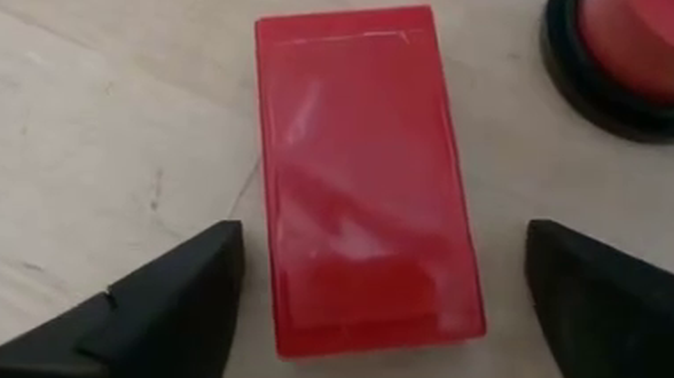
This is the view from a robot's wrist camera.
Input: How much jaw opening does the red block require?
[A] 5 cm
[B] 9 cm
[C] 2 cm
[D] 3 cm
Output: [D] 3 cm
Input: What does the red block measure lengthwise?
[A] 6 cm
[B] 15 cm
[C] 4 cm
[D] 10 cm
Output: [A] 6 cm
Input: Please report the distance between the lens and the red block.
[A] 47 cm
[B] 28 cm
[C] 16 cm
[D] 10 cm
Output: [D] 10 cm
